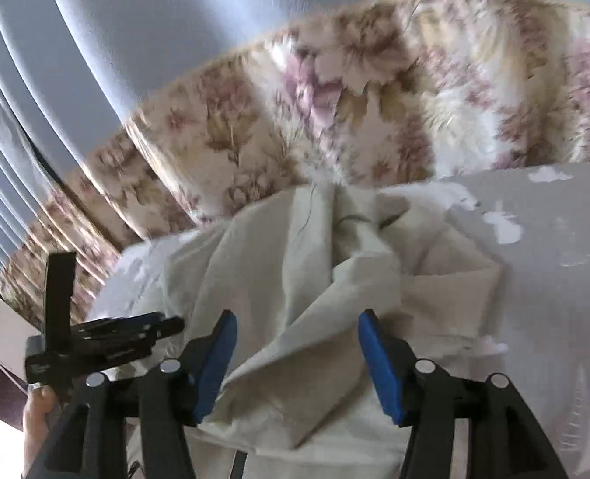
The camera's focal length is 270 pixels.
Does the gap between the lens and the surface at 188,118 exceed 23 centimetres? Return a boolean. True
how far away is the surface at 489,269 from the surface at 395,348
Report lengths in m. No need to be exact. Roughly 0.17 metres
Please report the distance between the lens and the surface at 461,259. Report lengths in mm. Roughly 219 millimetres
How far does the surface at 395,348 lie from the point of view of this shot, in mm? Roughly 86 millimetres
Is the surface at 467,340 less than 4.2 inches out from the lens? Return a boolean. False
